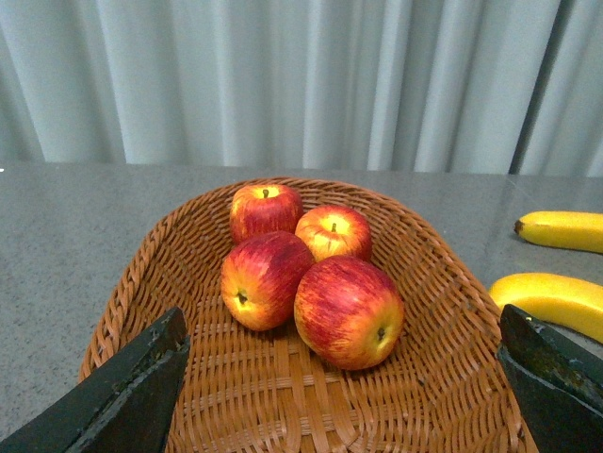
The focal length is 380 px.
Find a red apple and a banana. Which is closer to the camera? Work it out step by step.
Red apple: pixel (265, 208), depth ≈ 32.3 cm
Banana: pixel (551, 228), depth ≈ 41.4 cm
Compare the depths: 32.3 < 41.4
Closer to the camera: red apple
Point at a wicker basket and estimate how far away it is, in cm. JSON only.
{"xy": [258, 394], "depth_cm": 24.2}
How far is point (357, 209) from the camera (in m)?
0.38
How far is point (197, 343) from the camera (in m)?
0.28
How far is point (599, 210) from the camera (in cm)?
51.7
